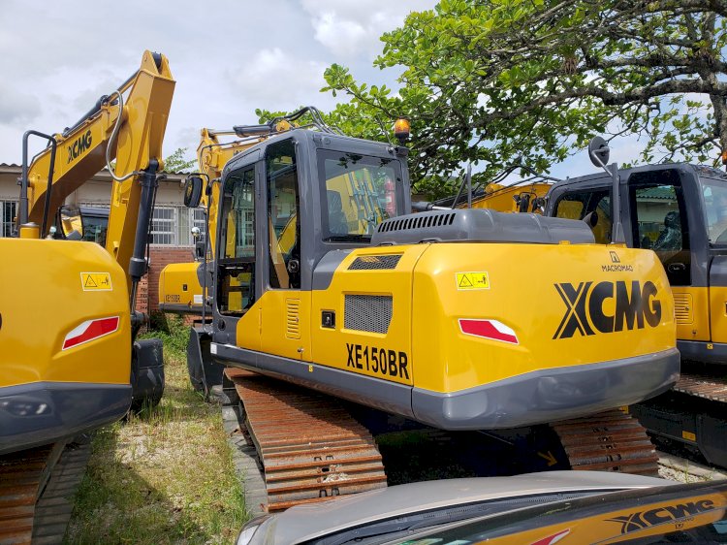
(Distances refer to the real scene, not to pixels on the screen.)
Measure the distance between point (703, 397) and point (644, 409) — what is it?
0.97 m

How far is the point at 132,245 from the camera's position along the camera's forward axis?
625cm

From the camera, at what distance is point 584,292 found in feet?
10.8

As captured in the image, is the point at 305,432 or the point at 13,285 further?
the point at 305,432

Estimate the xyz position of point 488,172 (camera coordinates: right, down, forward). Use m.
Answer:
(1.72, -1.39, 8.32)

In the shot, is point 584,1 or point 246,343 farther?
point 584,1

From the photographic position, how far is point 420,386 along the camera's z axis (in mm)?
3139

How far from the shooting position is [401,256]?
3.39 meters

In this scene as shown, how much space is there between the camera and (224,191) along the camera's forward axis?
534 centimetres

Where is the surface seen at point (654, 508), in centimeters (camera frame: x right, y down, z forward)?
(82, 66, 168)

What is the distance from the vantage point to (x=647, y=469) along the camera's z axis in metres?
3.79

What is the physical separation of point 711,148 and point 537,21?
16.3 feet

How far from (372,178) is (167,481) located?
287cm

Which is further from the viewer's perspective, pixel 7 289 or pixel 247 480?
pixel 247 480

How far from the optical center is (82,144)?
6.45 metres

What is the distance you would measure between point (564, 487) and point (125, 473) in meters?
3.74

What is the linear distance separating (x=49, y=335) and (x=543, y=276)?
2.47 m

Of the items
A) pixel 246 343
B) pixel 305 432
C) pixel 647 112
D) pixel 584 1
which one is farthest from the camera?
pixel 647 112

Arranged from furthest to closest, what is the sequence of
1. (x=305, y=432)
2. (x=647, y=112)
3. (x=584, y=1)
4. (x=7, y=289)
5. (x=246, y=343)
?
(x=647, y=112) → (x=584, y=1) → (x=246, y=343) → (x=305, y=432) → (x=7, y=289)

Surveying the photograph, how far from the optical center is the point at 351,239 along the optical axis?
168 inches

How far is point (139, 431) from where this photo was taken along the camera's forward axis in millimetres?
5992

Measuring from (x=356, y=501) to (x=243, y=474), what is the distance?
207 centimetres

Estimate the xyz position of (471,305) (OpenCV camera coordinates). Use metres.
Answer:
(0.54, 0.17, 3.02)
